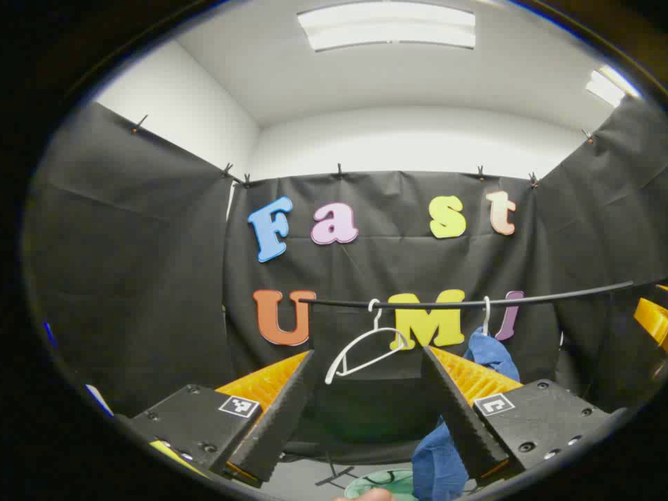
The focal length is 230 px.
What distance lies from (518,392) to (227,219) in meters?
1.18

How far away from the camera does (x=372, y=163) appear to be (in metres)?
1.50

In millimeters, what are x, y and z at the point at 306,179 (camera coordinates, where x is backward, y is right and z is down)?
(-1072, -148, -407)

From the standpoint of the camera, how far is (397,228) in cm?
94.5

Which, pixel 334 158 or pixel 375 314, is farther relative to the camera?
pixel 334 158

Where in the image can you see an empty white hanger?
(363, 351)

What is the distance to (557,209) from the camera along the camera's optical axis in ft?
2.19

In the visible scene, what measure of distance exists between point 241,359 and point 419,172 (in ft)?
4.38

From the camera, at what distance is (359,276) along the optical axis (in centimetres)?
91.9

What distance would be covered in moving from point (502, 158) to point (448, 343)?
1.71m

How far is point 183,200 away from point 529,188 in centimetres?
176.3

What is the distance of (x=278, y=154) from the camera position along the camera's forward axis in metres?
1.71

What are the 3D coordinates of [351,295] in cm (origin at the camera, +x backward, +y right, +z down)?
(-91.0, 6.8, 21.2)

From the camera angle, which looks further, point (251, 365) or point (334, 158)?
point (334, 158)

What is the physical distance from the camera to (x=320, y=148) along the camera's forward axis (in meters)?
1.64

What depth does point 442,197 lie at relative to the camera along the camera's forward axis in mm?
933

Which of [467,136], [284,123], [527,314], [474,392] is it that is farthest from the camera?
[284,123]

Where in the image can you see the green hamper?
(387, 483)

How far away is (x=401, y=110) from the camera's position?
1621 mm
